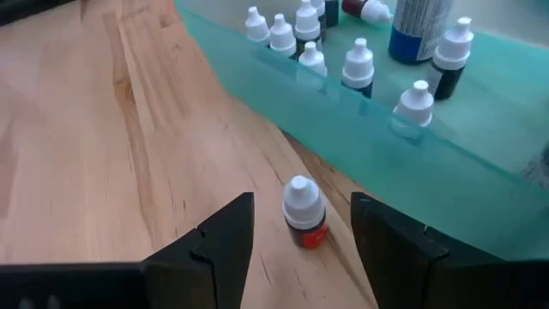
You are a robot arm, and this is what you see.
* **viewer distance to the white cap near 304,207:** 11 centimeters
